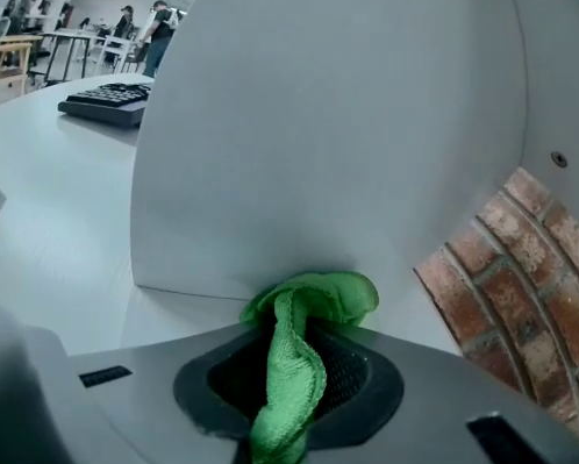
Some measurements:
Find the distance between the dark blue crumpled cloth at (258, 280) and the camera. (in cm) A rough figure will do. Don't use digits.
No dark blue crumpled cloth in this image.
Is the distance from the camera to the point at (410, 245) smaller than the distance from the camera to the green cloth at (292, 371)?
No.
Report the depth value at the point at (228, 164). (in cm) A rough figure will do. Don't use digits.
Five centimetres.
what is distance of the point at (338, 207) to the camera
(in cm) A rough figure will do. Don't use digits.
Seven centimetres.
